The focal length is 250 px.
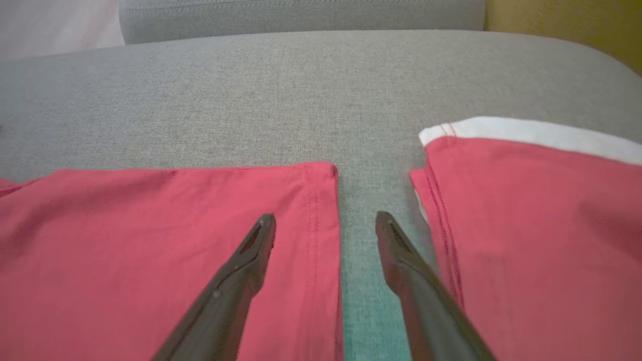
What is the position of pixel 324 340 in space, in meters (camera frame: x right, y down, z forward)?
(0.002, 0.066, 0.115)

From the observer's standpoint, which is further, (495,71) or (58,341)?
(495,71)

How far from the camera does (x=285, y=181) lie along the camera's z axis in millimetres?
149

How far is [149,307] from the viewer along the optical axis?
0.418ft

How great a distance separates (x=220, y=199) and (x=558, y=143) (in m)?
0.18

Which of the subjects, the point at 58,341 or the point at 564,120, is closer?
the point at 58,341

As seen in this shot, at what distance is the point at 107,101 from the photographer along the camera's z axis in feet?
0.64

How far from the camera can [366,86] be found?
18.7 cm

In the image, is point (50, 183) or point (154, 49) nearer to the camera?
point (50, 183)

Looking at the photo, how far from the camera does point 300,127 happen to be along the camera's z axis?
0.561 feet

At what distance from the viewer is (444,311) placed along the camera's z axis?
63 millimetres

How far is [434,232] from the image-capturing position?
112 mm

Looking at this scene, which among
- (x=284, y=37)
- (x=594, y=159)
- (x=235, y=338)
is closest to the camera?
(x=235, y=338)

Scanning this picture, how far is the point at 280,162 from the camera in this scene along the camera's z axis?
0.522 feet

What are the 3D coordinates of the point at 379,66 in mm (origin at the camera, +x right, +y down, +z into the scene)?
(47, -108, 199)

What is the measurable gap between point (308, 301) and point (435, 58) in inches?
8.42

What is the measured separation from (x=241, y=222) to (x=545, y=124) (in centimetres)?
17.5

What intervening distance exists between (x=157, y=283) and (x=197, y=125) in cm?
10.7

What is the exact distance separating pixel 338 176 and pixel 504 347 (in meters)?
0.11

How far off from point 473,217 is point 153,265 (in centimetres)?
16.4

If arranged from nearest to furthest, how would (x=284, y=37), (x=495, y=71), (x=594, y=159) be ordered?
(x=594, y=159), (x=495, y=71), (x=284, y=37)

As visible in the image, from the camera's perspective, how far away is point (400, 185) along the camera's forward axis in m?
0.15

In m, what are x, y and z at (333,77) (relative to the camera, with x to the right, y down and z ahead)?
(0.009, -0.096, 0.193)
